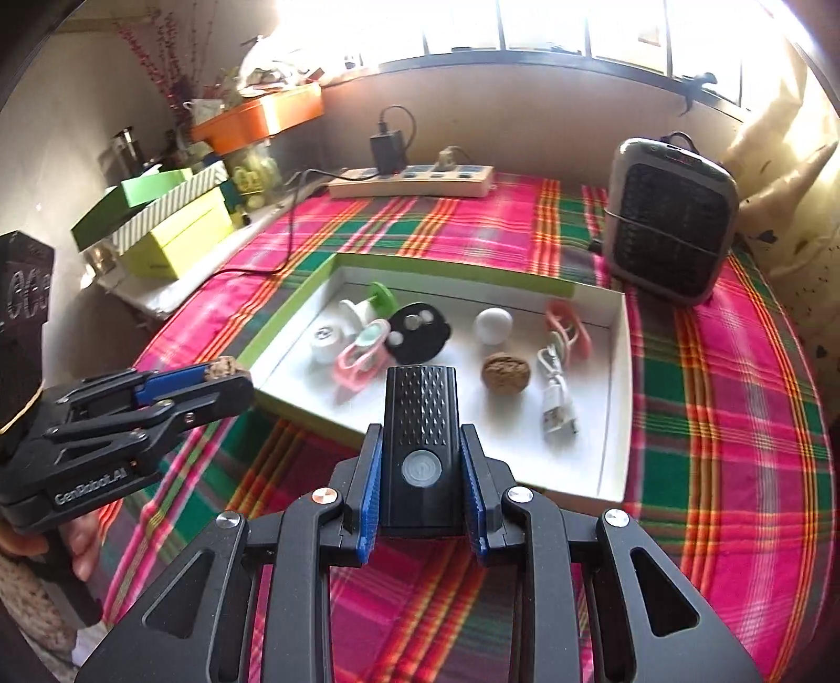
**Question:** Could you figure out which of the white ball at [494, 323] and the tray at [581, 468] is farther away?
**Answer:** white ball

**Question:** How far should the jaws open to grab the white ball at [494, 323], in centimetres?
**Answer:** 2.5

